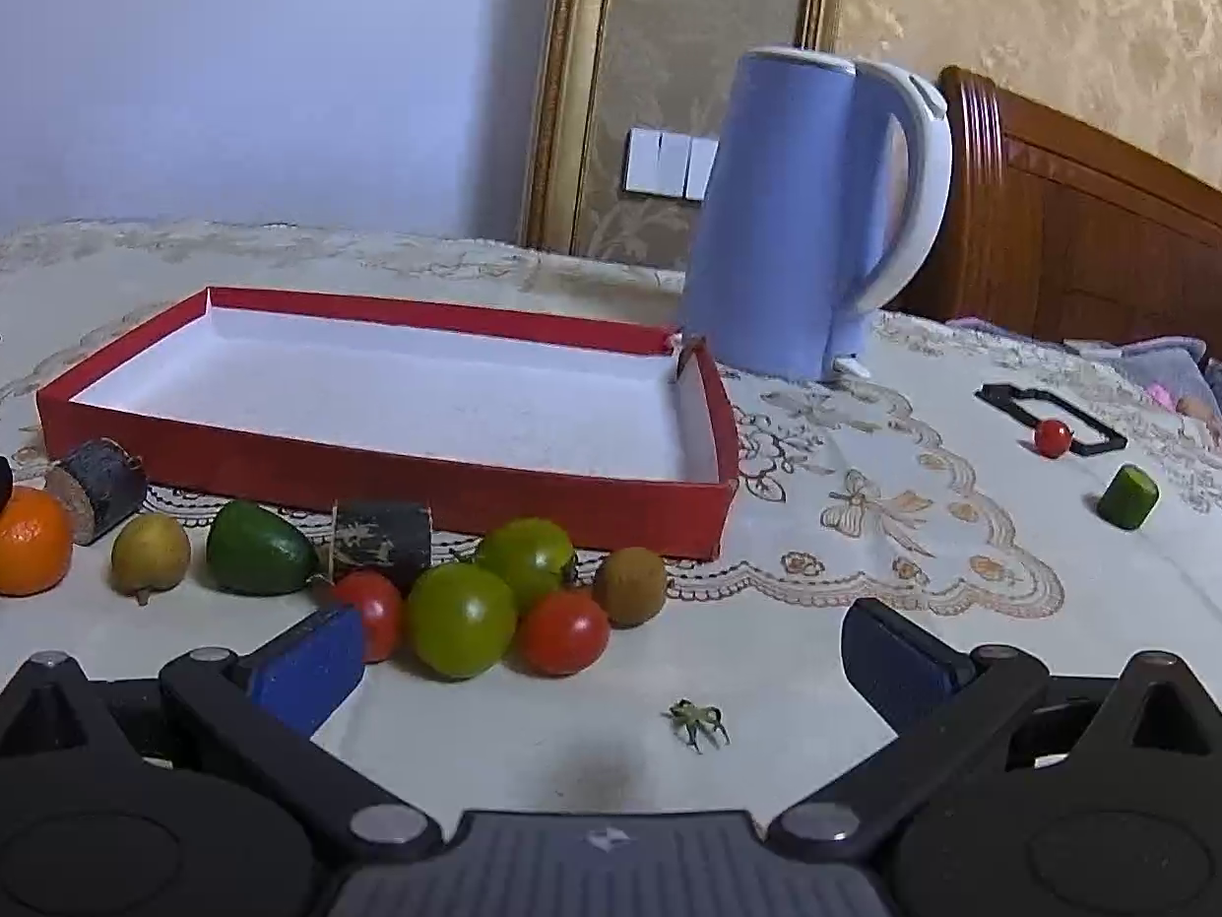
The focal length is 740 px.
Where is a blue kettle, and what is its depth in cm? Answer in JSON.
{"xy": [803, 243], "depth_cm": 47.5}
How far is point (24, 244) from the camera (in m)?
0.623
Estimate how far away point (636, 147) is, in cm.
96.7
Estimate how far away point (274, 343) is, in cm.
43.2
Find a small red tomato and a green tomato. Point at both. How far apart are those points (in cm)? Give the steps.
Small red tomato: pixel (562, 634), depth ~ 21.6 cm
Green tomato: pixel (458, 612), depth ~ 20.5 cm
Difference in the image plane ~ 3.1 cm
Depth difference = 21.6 - 20.5 = 1.1 cm
Distance = sqrt(difference in the image plane**2 + depth difference**2) = sqrt(3.1**2 + 1.1**2) = 3.3 cm
